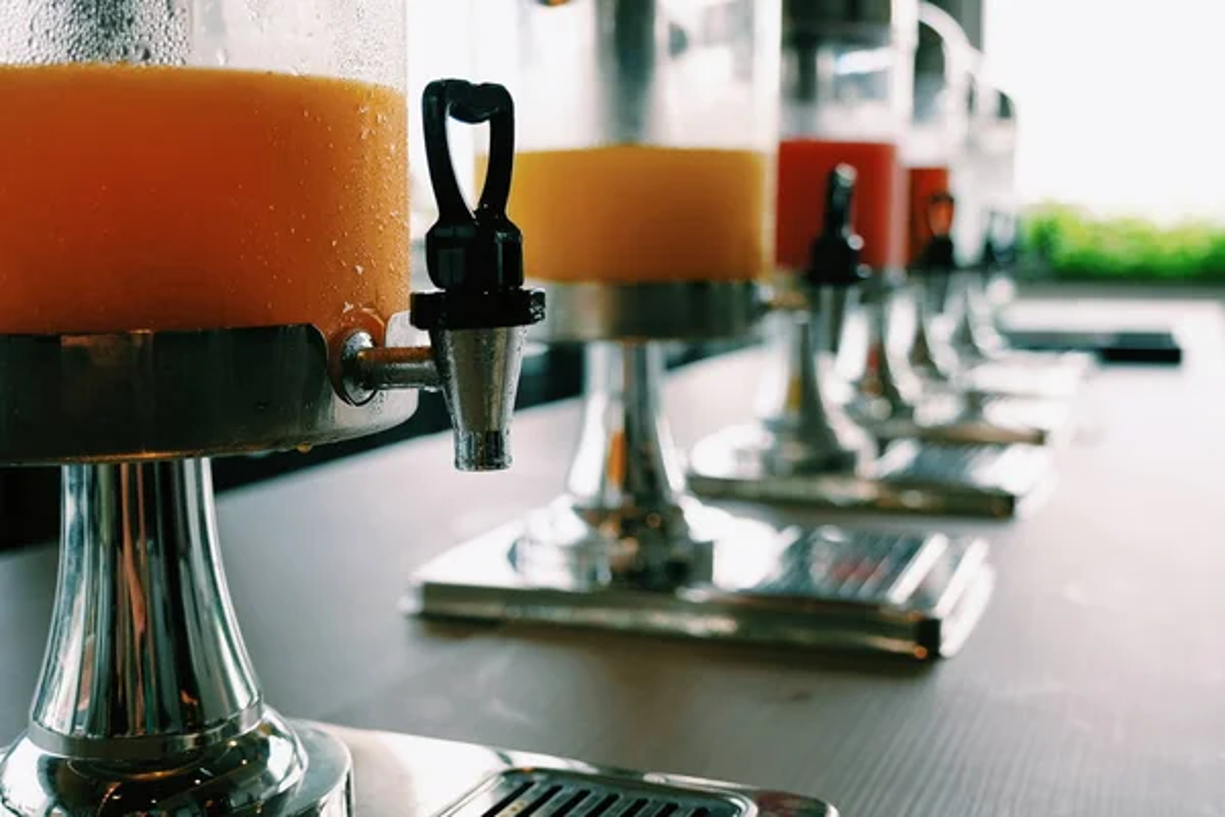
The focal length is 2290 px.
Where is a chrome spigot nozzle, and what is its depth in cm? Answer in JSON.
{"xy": [480, 391], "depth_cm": 78.0}
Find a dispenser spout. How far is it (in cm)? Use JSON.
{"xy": [474, 276], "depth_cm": 77.0}
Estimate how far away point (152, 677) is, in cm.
80.0
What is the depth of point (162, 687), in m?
0.80
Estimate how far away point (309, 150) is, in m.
0.76
